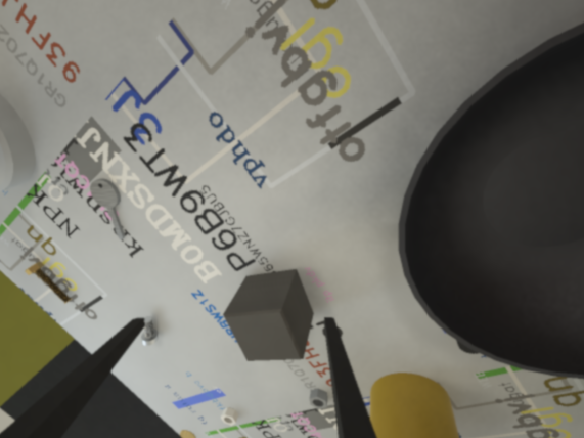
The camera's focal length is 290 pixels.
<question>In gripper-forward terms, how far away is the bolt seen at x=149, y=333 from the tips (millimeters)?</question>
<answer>About 132 millimeters, forward only.</answer>
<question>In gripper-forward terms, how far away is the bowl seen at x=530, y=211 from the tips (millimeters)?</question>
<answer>About 42 millimeters, forward only.</answer>
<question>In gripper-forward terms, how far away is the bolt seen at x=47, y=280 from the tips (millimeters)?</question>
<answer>About 149 millimeters, forward only.</answer>
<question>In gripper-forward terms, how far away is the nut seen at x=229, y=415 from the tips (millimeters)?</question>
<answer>About 143 millimeters, forward only.</answer>
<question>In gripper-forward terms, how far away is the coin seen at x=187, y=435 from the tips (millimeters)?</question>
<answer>About 180 millimeters, forward only.</answer>
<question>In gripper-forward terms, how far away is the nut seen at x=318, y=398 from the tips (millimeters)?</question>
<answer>About 107 millimeters, forward only.</answer>
